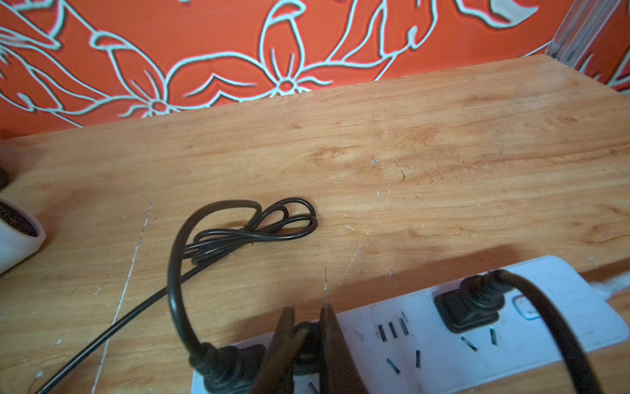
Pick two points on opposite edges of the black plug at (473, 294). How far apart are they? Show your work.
Actual size ~ 2.7 cm
Opposite edges: (466, 278), (486, 324)
Size in pixels = sqrt((486 - 466)**2 + (324 - 278)**2) = 50 px
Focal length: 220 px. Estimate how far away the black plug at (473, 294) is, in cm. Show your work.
Distance = focal length * actual size / size in pixels = 220 * 2.7 / 50 = 11.9 cm
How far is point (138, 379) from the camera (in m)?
0.149
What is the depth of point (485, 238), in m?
0.178
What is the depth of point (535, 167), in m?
0.215
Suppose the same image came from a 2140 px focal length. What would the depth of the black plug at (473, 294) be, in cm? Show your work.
Distance = focal length * actual size / size in pixels = 2140 * 2.7 / 50 = 115.6 cm
